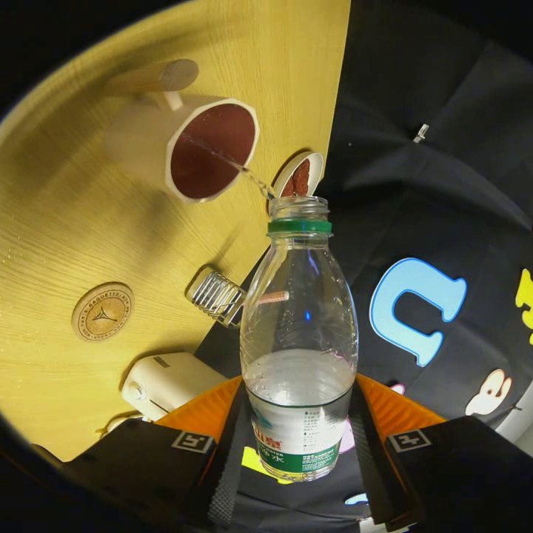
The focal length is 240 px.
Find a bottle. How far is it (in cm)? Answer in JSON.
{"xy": [300, 320], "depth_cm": 9.9}
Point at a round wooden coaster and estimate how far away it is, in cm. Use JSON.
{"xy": [103, 308], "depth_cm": 22.7}
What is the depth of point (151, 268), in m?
0.299
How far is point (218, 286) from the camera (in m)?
0.408
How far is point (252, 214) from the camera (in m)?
0.484
